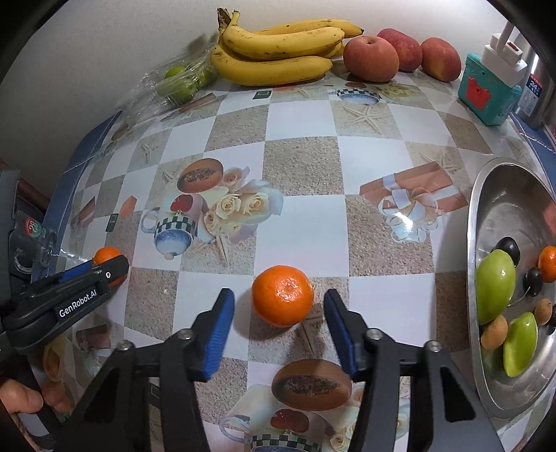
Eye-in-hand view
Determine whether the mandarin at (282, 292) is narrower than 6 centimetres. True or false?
true
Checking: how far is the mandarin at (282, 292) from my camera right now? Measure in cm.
11.2 centimetres
